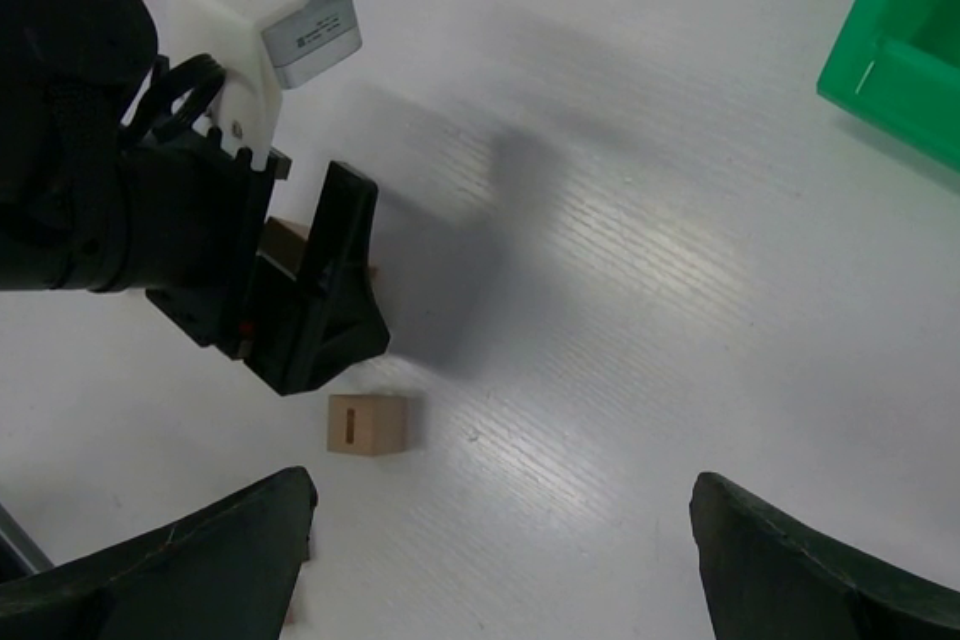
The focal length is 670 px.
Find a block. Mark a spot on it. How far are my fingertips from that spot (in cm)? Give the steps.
Where the fingertips would meet: pixel (499, 485), depth ≈ 14.9 cm
Block: pixel (368, 424), depth ≈ 33.9 cm
Forward = object depth - fingertip depth = 33.9 - 14.9 = 19.0 cm
Right of the fingertips ≈ -7.4 cm
Down from the fingertips ≈ -0.8 cm
Distance = sqrt(forward^2 + right^2 + down^2) = sqrt(19.0^2 + (-7.4)^2 + (-0.8)^2) = 20.4 cm
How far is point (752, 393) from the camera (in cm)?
29.1
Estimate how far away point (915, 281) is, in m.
0.265
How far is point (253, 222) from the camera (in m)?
0.261
